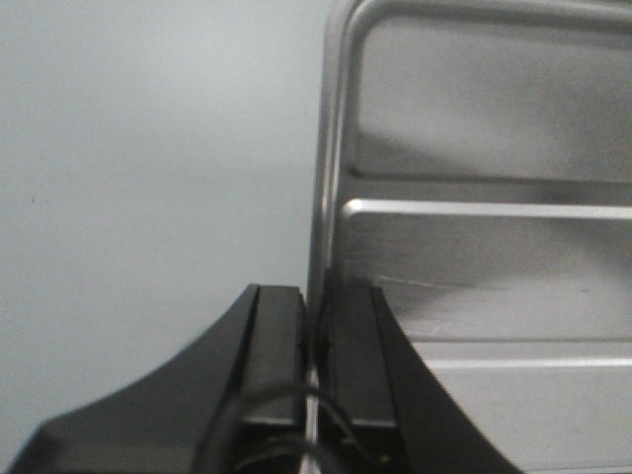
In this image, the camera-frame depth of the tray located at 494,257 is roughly 13.6 centimetres.
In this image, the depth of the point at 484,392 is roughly 14.8 centimetres.
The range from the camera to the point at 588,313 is 14.4 centimetres.
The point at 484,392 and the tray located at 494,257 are 4.4 centimetres apart.
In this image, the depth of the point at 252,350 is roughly 9.2 centimetres.
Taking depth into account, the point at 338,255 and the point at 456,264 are 3.5 centimetres apart.
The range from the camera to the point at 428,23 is 11.8 centimetres.
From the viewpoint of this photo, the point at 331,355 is 9.0 centimetres away.
